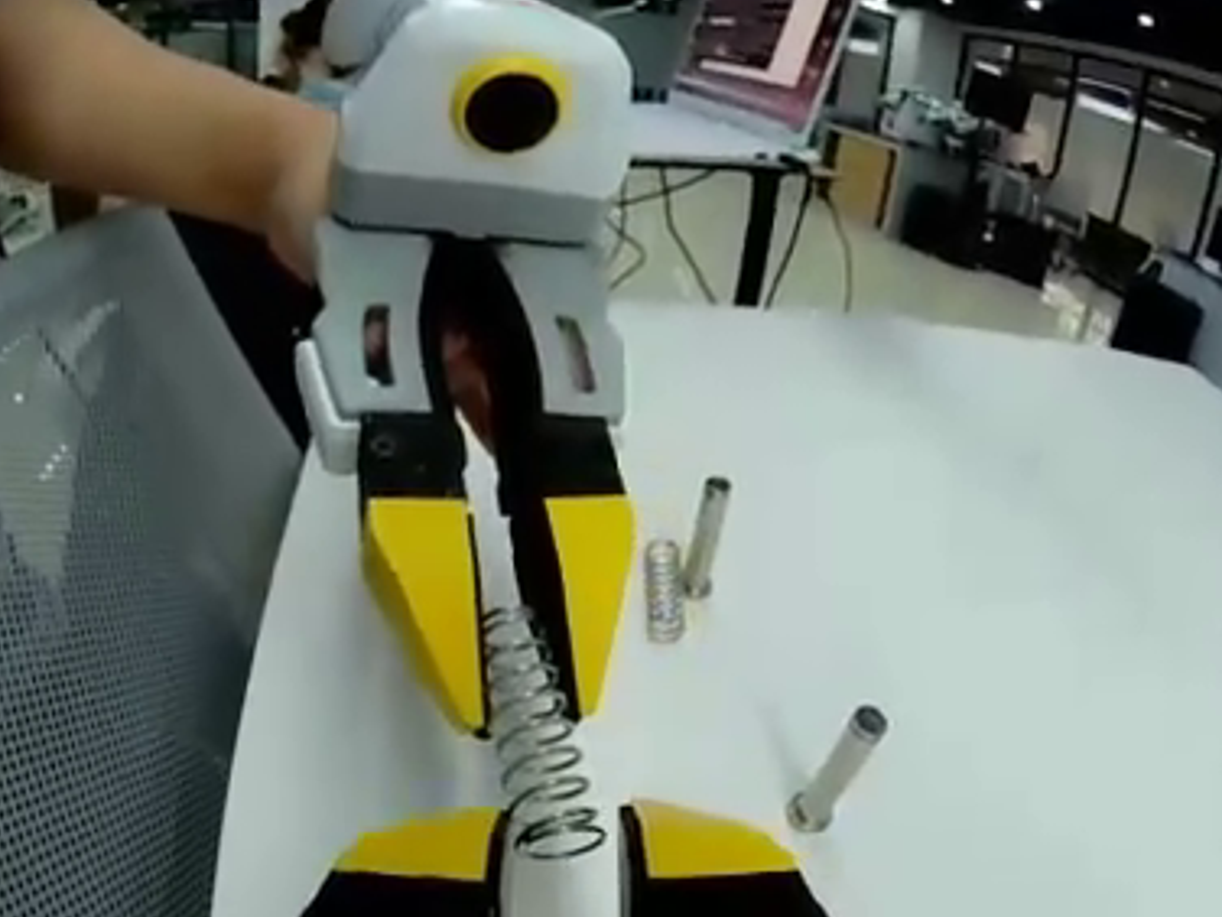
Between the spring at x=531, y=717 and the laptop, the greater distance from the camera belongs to the laptop.
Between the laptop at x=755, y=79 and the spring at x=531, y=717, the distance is 0.73 m.
